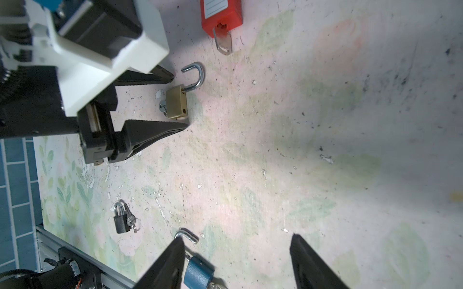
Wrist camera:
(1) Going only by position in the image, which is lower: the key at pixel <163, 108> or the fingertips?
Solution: the fingertips
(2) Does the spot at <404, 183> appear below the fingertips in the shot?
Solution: no
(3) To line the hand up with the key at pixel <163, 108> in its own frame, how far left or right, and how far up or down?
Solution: left 3.9 inches / up 1.4 inches
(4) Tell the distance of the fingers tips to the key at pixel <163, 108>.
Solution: 7.8 inches
